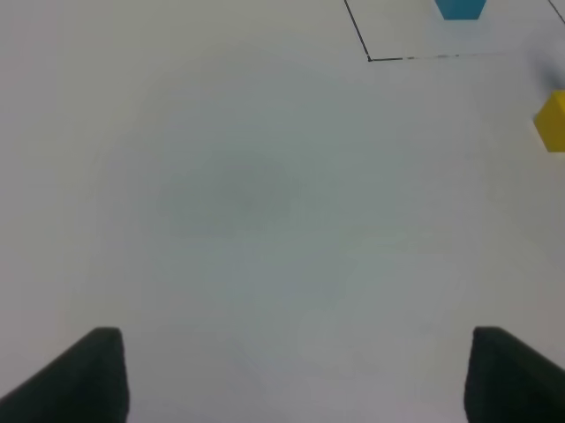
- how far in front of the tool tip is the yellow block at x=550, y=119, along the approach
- 36.2cm
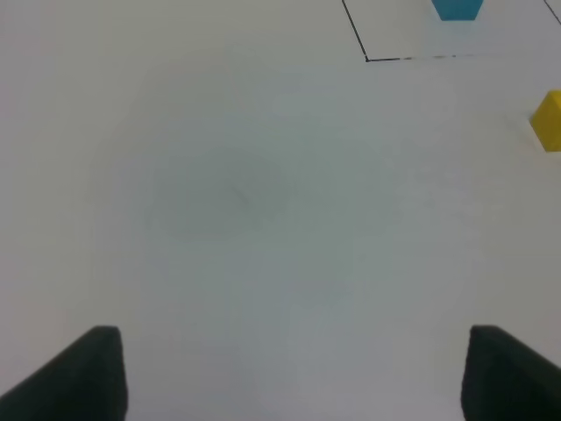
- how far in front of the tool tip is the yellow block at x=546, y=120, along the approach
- 36.1cm
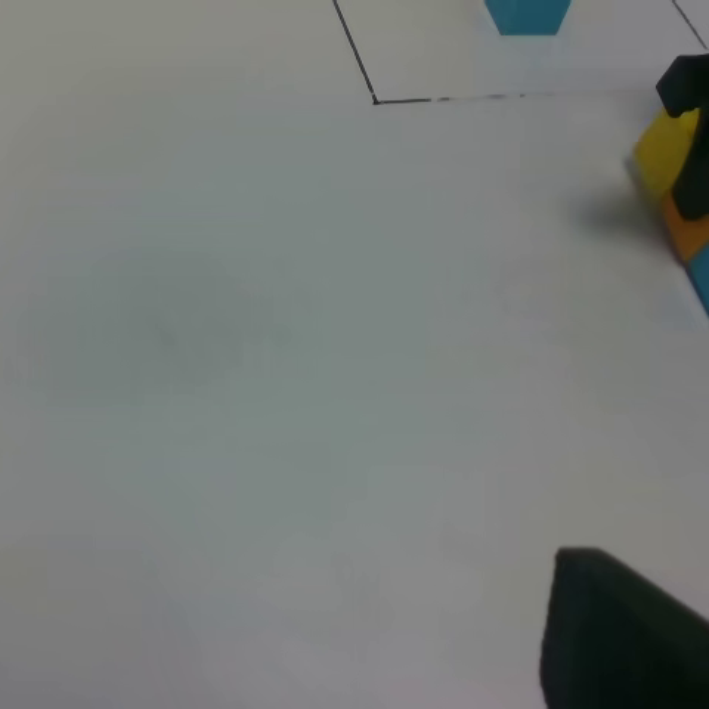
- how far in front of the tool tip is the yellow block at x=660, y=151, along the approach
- 37.9cm
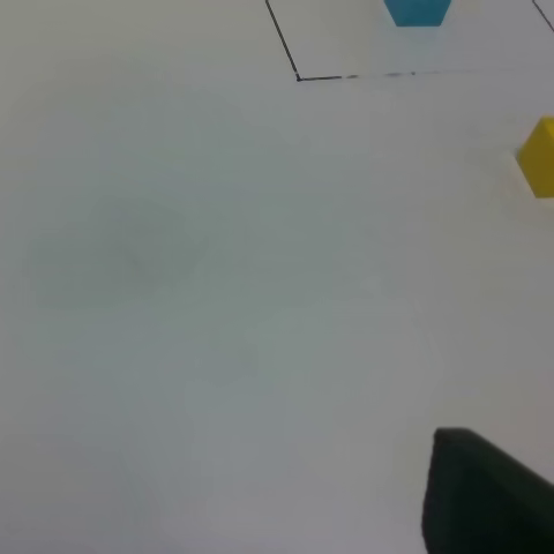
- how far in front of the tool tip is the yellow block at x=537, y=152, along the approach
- 36.0cm
